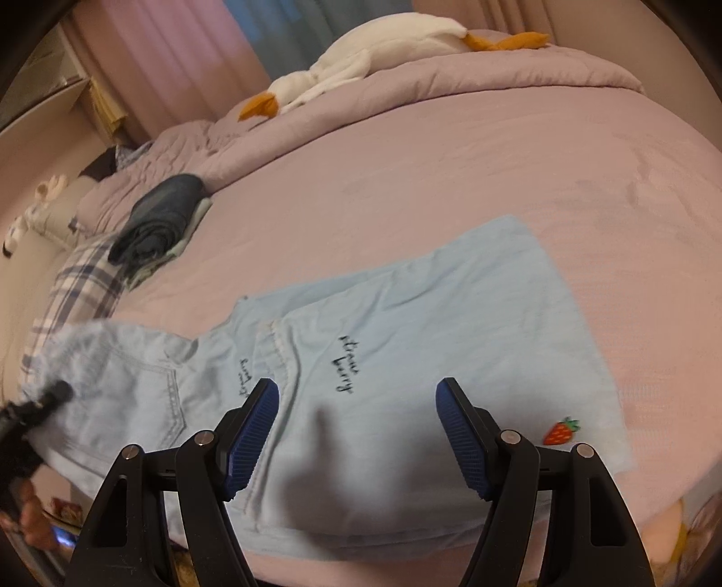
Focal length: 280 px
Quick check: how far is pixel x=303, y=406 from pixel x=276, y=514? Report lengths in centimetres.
Approx. 7.5 centimetres
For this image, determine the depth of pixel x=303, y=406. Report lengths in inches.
Approx. 6.8 inches
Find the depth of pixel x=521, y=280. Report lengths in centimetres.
Approx. 15.2 centimetres
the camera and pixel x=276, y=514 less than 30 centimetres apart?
Yes
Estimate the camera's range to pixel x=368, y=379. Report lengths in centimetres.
Approx. 16.7 centimetres
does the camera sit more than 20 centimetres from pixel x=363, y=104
Yes
